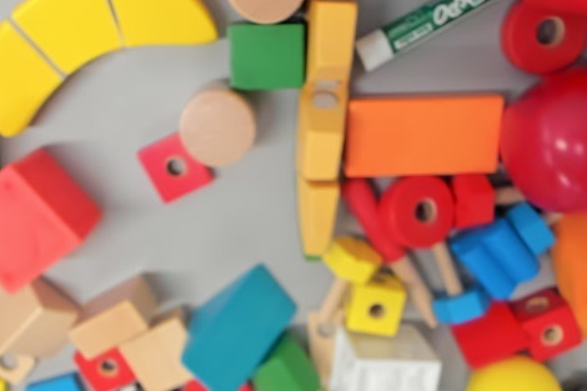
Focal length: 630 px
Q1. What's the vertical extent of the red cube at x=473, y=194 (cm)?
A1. 3.0

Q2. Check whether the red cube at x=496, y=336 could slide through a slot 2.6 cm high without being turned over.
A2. no

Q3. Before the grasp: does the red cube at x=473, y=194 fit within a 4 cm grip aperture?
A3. yes

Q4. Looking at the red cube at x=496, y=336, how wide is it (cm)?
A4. 2.9

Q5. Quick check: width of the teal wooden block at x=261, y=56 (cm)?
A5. 4.1

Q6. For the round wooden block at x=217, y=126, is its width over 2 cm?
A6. yes

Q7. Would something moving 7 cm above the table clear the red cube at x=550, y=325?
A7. yes

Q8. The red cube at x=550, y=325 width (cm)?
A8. 3.2

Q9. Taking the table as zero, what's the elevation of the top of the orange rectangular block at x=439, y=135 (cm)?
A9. 2.0

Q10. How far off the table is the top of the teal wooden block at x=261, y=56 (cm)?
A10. 3.4

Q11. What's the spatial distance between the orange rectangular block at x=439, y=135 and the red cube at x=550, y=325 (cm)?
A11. 14.5

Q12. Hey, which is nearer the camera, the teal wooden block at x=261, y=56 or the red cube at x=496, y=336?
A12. teal wooden block

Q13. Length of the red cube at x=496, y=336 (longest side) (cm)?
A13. 4.0

